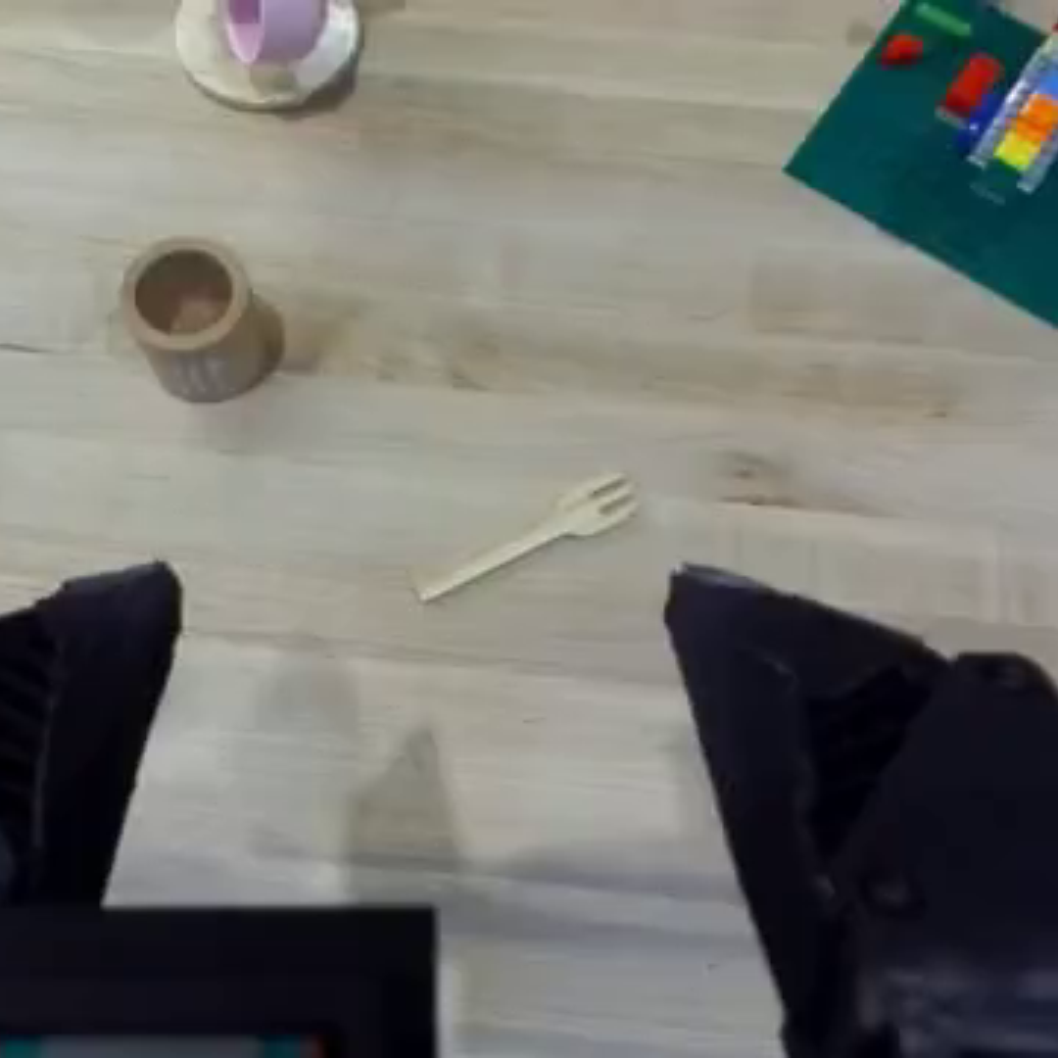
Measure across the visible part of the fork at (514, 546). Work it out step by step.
Real size ≈ 11.4 cm
Edges: (417, 595), (633, 487)
Apparent size = √((633 − 417)² + (595 − 487)²) = 241 px
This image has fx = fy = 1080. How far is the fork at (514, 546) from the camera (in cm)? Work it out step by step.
Depth = focal length × real size ÷ apparent size = 1080 × 11.4 ÷ 241 = 51.1 cm
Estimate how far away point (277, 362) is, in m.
0.530
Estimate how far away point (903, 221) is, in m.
0.553
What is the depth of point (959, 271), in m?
0.545
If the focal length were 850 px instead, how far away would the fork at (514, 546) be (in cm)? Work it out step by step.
Depth = focal length × real size ÷ apparent size = 850 × 11.4 ÷ 241 = 40.2 cm
